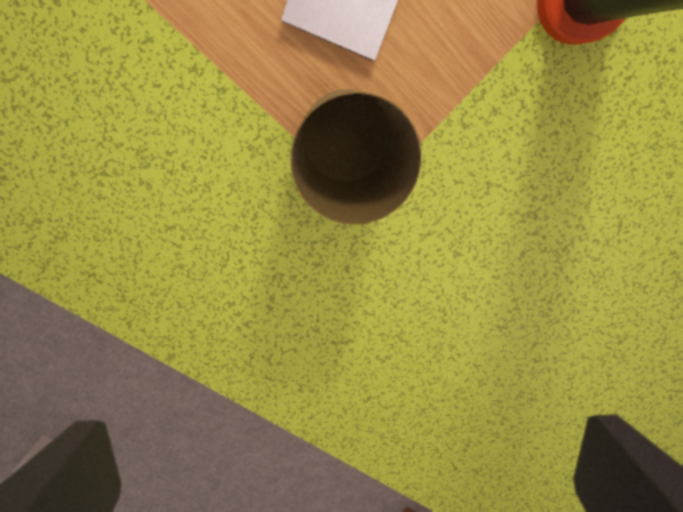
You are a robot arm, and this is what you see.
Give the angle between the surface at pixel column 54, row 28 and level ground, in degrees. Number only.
0

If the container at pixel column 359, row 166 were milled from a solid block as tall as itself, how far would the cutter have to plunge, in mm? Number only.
154

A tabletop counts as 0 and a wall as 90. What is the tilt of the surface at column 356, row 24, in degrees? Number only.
0

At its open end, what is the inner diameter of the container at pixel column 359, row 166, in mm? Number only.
95

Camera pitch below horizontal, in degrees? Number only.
68

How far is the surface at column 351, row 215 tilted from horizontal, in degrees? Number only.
90

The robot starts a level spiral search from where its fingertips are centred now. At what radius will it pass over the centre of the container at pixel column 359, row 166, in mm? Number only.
20

